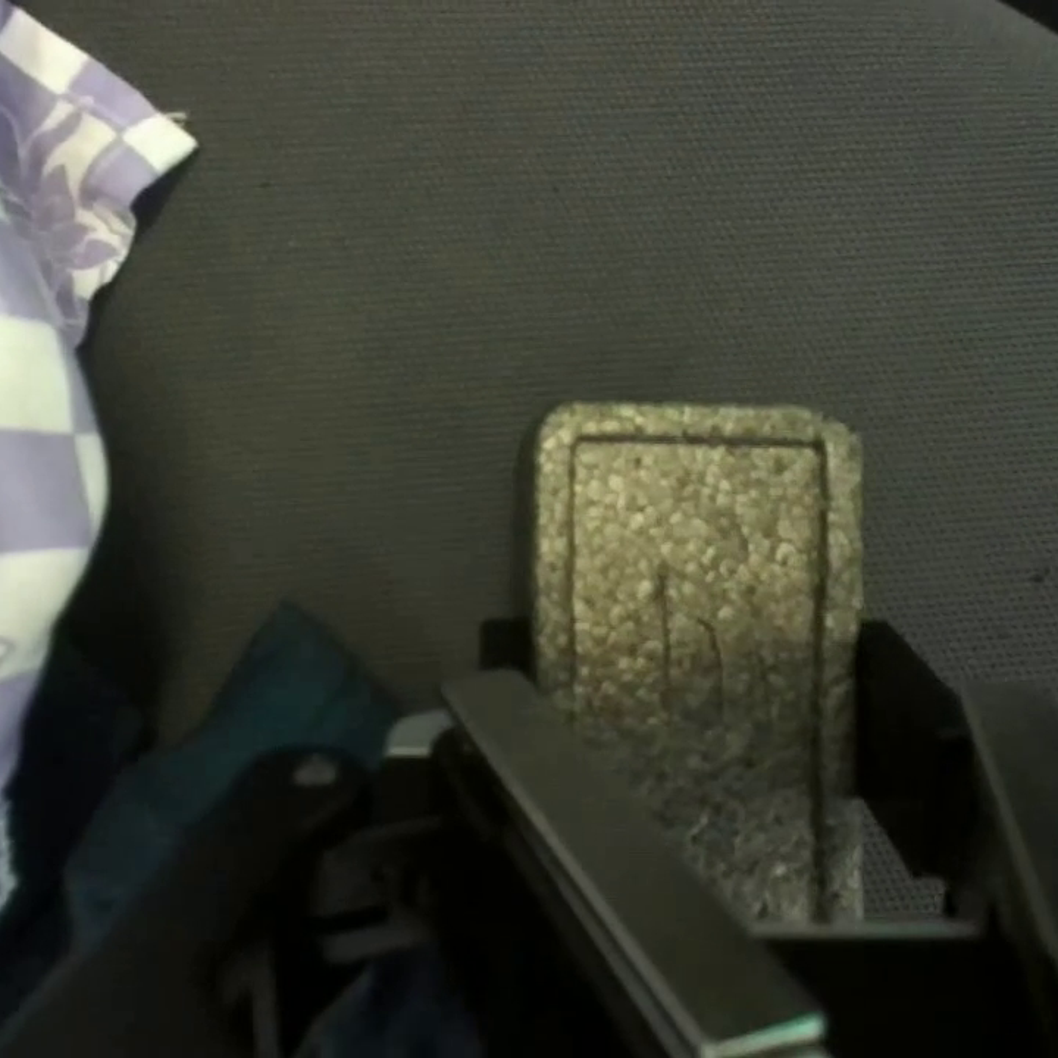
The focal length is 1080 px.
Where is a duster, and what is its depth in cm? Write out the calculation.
Location: (700, 557)
Endpoints: (533, 663), (852, 664)
Size in the image = sqrt((852 - 533)**2 + (664 - 663)**2) = 319 px
Real size ~ 4.8 cm
Depth = focal length * real size / size in the image = 1080 * 4.8 / 319 = 16.3 cm
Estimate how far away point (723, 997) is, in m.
0.073
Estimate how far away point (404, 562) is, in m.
0.198
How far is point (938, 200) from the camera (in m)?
0.199
